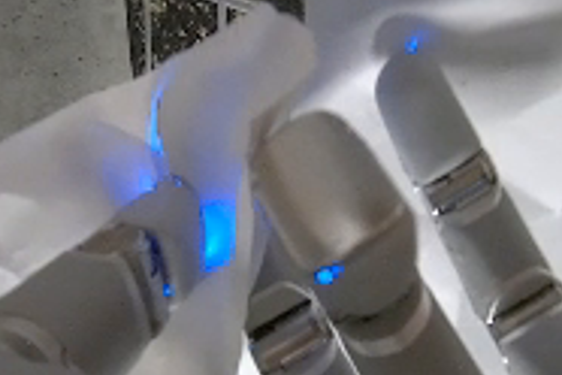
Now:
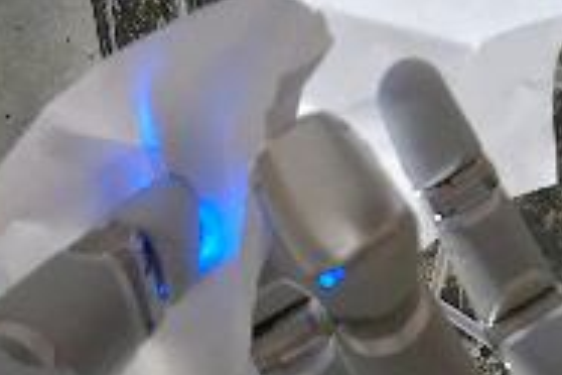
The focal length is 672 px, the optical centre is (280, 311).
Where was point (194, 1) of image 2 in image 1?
hidden
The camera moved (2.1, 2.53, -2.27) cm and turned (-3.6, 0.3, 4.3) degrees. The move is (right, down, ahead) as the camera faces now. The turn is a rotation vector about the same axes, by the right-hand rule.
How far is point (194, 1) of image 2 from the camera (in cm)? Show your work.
In image 1: hidden, so can't triangulate
Depth by eye: about 71.3 cm
